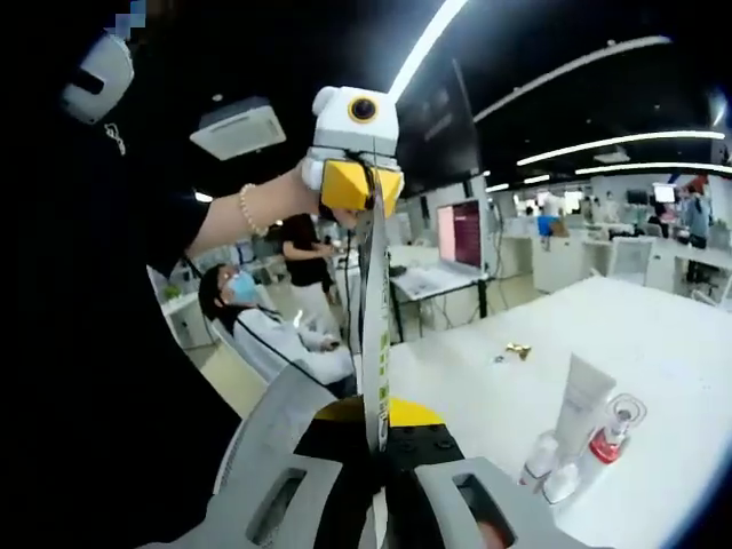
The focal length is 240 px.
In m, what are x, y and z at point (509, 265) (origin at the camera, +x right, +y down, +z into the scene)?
(2.020, -0.285, 3.392)

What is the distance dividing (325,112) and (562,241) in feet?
9.388

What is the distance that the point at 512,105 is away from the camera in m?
2.407

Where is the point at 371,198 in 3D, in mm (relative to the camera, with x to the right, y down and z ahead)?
(-4, -40, 107)

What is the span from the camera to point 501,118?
2856 millimetres

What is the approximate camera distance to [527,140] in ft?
11.288

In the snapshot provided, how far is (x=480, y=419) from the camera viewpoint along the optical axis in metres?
0.329

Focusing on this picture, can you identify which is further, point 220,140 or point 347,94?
point 220,140

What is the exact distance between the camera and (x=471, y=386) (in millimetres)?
424

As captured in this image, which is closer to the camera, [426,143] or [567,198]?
[426,143]

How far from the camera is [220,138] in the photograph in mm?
1907

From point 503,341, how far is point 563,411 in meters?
0.422

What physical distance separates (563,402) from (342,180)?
0.265m

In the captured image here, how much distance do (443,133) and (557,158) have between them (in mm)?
5164

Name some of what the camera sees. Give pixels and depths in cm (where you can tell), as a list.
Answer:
- seated person (247,315): 71.3 cm
- flat dark printed pouch (371,333)
- small gold wrapper (517,351): 49.2 cm
- red-capped clear bottle (612,430)
- white tube (581,400)

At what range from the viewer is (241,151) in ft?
7.878

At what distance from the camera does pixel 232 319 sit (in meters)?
0.704
